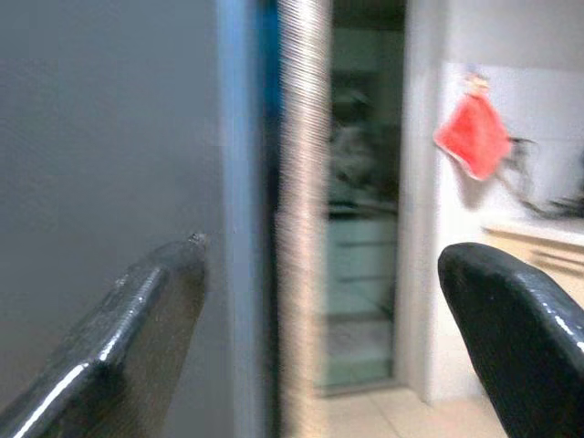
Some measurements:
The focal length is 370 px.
Tell me the distance between the camera and point (464, 290). In mm, please. -> 85
Tell me the distance between the camera and point (546, 289). In mm, please. -> 67
Tell me the distance between the camera and point (177, 337). In mm, please. -> 79
Tell me the distance between the camera and point (571, 263). In mm, please. -> 1031
Tell me the distance between the camera and point (547, 367). In mm, please. -> 61
